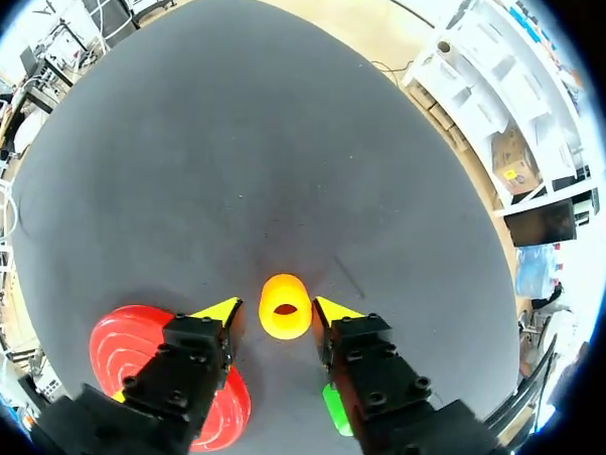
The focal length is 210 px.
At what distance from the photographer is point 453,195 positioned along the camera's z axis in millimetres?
171

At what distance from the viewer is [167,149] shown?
15.0 centimetres

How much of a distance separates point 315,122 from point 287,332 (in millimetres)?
158

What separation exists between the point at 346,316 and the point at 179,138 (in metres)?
0.19

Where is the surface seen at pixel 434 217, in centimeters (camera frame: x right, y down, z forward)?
(11.9, -0.8, 16.6)

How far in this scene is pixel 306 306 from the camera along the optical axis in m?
0.11

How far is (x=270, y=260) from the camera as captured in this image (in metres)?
0.15

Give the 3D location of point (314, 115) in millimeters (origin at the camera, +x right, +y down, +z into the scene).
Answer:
(12, -97, 166)

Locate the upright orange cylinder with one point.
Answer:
(283, 307)

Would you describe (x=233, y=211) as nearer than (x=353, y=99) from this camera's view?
Yes

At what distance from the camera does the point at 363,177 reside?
163mm

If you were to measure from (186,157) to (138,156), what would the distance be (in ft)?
0.19

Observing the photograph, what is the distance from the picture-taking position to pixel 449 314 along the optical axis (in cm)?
15.7

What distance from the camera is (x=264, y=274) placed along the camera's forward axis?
14.8 cm

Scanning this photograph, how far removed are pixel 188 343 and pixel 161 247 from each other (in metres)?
0.10

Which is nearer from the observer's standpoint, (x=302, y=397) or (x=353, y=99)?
(x=302, y=397)

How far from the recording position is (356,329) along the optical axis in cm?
8.2
